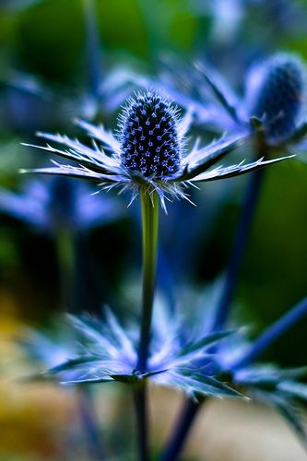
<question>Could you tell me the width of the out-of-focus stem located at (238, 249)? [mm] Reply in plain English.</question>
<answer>Side to side, the width of the out-of-focus stem located at (238, 249) is about 4 mm.</answer>
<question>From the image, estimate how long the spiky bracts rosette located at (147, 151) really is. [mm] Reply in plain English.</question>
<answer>In the real world, the longest dimension of the spiky bracts rosette located at (147, 151) is about 75 mm.</answer>
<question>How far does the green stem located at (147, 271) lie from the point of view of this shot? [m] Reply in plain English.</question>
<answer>Measured from the camera, the green stem located at (147, 271) is 0.268 m away.</answer>
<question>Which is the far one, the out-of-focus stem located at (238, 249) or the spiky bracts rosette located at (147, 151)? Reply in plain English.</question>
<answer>Between the out-of-focus stem located at (238, 249) and the spiky bracts rosette located at (147, 151), the more distant from the lens is the out-of-focus stem.</answer>
